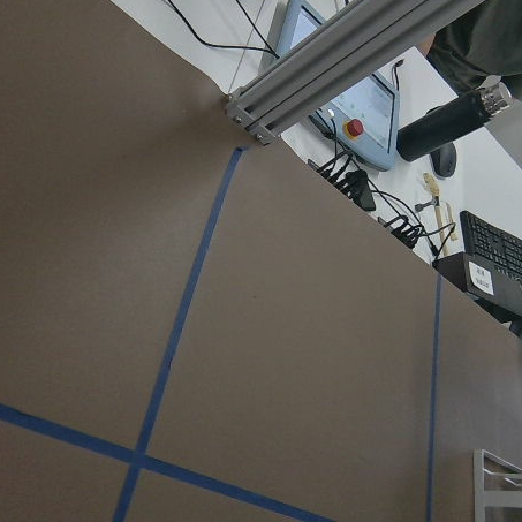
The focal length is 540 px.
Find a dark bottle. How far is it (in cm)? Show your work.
Position in the image: (469, 112)
Edges: (445, 105), (461, 136)
Apparent size = sqrt((461 - 445)**2 + (136 - 105)**2) = 35 px
True size ~ 6.5 cm
Depth = focal length * true size / apparent size = 540 * 6.5 / 35 = 100.3 cm
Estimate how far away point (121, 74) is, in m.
0.530
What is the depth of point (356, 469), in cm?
59.1
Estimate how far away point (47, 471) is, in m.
0.380
